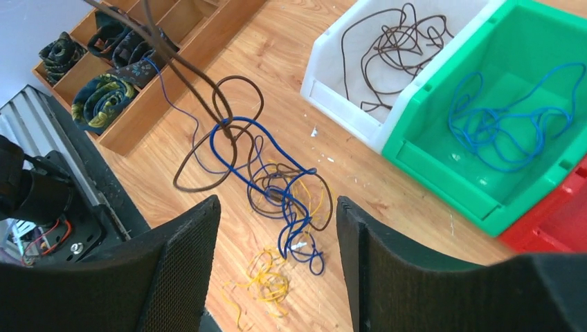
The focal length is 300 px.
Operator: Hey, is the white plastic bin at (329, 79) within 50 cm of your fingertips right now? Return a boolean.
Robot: true
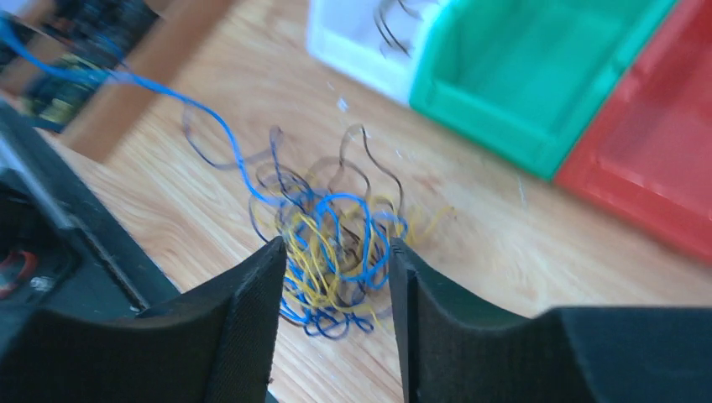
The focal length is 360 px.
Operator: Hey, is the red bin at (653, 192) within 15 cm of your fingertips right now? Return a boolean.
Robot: false
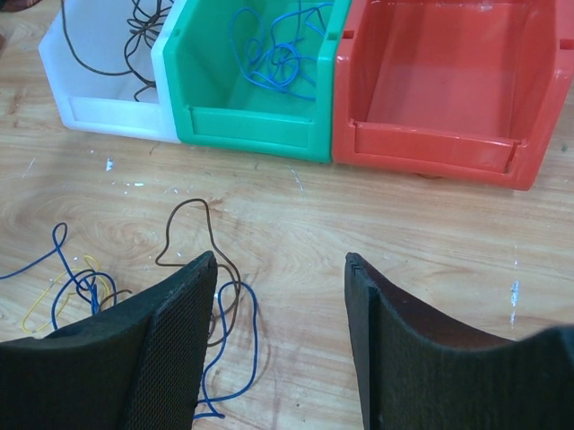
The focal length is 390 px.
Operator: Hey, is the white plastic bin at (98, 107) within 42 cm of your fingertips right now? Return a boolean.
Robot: true
